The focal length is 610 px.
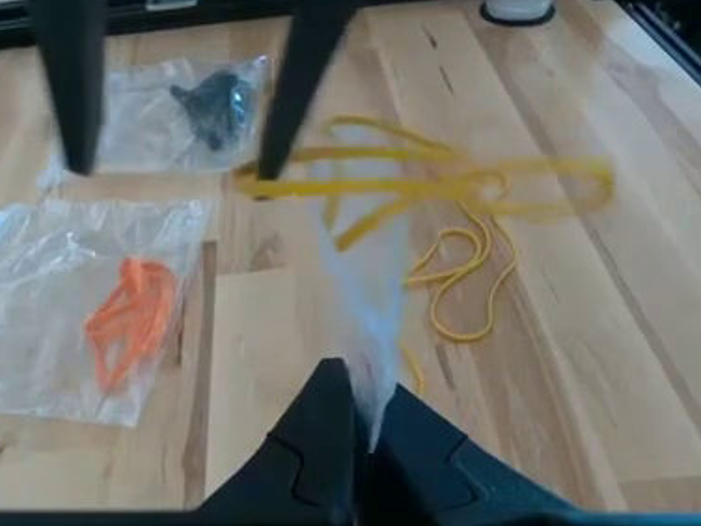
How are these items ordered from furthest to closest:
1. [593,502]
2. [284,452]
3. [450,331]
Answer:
[450,331] → [593,502] → [284,452]

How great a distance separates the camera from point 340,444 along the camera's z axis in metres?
0.07

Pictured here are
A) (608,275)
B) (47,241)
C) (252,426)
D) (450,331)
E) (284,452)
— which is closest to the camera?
(284,452)

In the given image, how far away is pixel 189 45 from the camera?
1.855ft

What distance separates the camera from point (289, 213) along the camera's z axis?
1.286 feet

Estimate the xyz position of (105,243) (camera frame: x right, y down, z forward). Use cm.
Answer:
(-15.6, -1.3, 37.2)

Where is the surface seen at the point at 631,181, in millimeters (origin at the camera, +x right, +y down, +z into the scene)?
(177, -51, 404)

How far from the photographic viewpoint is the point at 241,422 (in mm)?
285

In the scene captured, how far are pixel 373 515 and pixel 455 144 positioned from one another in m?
0.38

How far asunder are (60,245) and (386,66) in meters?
0.31

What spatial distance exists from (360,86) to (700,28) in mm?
396

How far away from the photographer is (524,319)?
0.33 metres

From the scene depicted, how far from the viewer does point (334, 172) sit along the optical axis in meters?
0.42

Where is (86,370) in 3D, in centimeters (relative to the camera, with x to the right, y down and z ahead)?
(-13.9, 5.6, 30.5)

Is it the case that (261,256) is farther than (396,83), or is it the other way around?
(396,83)

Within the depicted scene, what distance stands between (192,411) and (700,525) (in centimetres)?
27.7

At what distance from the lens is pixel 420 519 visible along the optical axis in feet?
0.21

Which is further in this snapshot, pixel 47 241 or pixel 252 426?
pixel 47 241

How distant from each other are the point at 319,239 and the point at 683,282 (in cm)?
20.3

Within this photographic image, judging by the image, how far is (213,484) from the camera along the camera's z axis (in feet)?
0.86

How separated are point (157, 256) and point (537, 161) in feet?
0.85

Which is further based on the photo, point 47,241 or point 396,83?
point 396,83

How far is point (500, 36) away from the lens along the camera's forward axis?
553 millimetres
